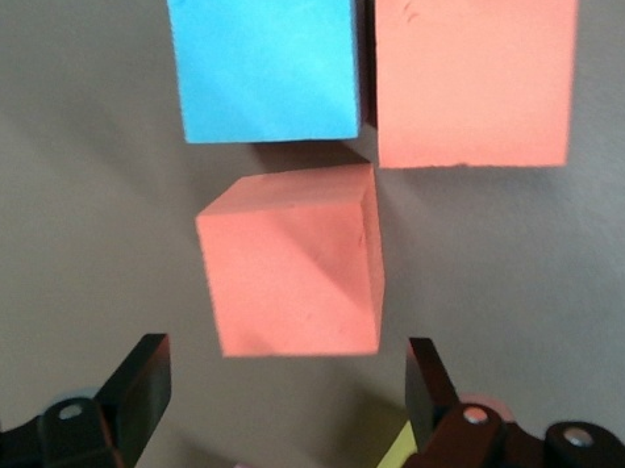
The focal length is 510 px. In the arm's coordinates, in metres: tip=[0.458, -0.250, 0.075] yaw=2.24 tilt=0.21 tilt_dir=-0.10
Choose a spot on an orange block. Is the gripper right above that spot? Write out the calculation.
Orange block: pixel (475, 42)
Going straight down, the gripper lands at: (302, 330)
Error right in the picture: about 0.056 m
Error up in the picture: about 0.102 m
Picture right, in the arm's axes = (cos(yaw), sin(yaw)) = (cos(2.24), sin(2.24)) = (-0.620, 0.784)
Picture up, in the arm's axes = (-sin(yaw), cos(yaw)) = (-0.784, -0.620)
Move = error right * picture right + error up * picture up = 0.056 * (-0.620, 0.784) + 0.102 * (-0.784, -0.620) = (-0.115, -0.019) m
Goal = tip + move = (0.458, -0.250) + (-0.115, -0.019) = (0.343, -0.269) m
Distance to move = sqrt((-0.115)^2 + (-0.019)^2) = 0.117 m
Lined up (within 0.02 m)? 0.117 >= 0.02, so no
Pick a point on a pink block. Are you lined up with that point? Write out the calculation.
Pink block: pixel (291, 239)
Going straight down, the gripper lands at: (302, 330)
Error right in the picture: about -0.003 m
Error up in the picture: about 0.036 m
Picture right, in the arm's axes = (cos(yaw), sin(yaw)) = (cos(2.24), sin(2.24)) = (-0.620, 0.784)
Picture up, in the arm's axes = (-sin(yaw), cos(yaw)) = (-0.784, -0.620)
Move = error right * picture right + error up * picture up = -0.003 * (-0.620, 0.784) + 0.036 * (-0.784, -0.620) = (-0.026, -0.025) m
Goal = tip + move = (0.458, -0.250) + (-0.026, -0.025) = (0.432, -0.275) m
Distance to move = sqrt((-0.026)^2 + (-0.025)^2) = 0.036 m
Lined up (within 0.02 m)? 0.036 >= 0.02, so no
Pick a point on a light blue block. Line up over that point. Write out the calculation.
Light blue block: pixel (265, 28)
Going straight down, the gripper lands at: (302, 330)
Error right in the picture: about -0.010 m
Error up in the picture: about 0.108 m
Picture right, in the arm's axes = (cos(yaw), sin(yaw)) = (cos(2.24), sin(2.24)) = (-0.620, 0.784)
Picture up, in the arm's axes = (-sin(yaw), cos(yaw)) = (-0.784, -0.620)
Move = error right * picture right + error up * picture up = -0.010 * (-0.620, 0.784) + 0.108 * (-0.784, -0.620) = (-0.078, -0.075) m
Goal = tip + move = (0.458, -0.250) + (-0.078, -0.075) = (0.380, -0.325) m
Distance to move = sqrt((-0.078)^2 + (-0.075)^2) = 0.108 m
Lined up already (within 0.02 m)? 0.108 >= 0.02, so no
